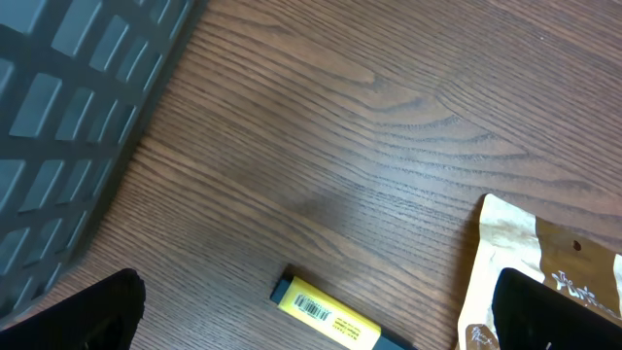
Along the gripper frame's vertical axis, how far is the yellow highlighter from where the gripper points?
10.5 centimeters down
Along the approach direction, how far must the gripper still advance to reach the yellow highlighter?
9.3 centimeters
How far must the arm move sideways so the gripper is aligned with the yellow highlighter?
0.9 centimeters left
